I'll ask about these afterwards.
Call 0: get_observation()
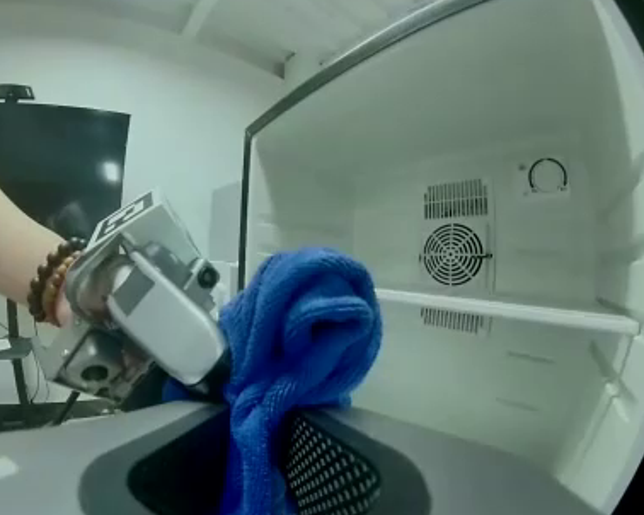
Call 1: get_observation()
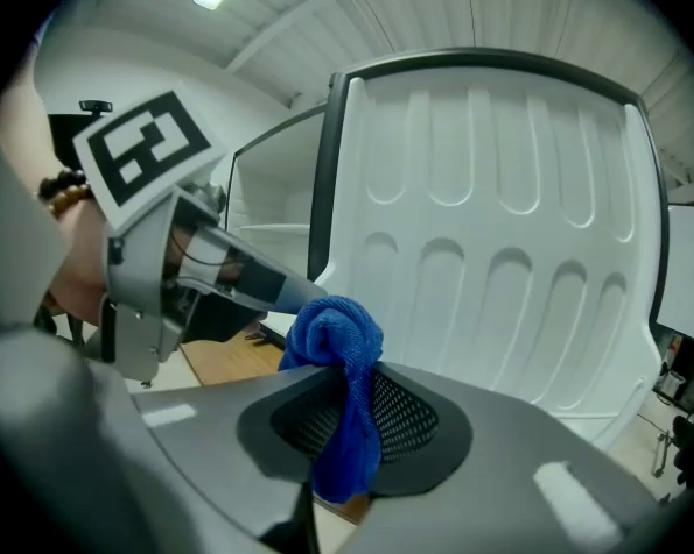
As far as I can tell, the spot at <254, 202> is 484 millimeters from the camera.
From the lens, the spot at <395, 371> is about 85 millimeters away.
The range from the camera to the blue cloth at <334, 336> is 96 millimeters.
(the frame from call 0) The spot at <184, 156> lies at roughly 1519 millimeters from the camera.
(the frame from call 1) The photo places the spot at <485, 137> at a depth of 104 millimeters.
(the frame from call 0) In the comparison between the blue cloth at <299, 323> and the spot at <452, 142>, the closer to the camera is the blue cloth at <299, 323>.
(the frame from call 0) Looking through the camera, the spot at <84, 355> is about 104 millimeters away.
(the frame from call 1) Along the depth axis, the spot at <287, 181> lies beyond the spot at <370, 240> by 385 millimeters.
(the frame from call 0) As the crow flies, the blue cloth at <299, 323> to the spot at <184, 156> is 1839 millimeters.
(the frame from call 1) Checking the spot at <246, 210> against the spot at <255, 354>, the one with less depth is the spot at <255, 354>.
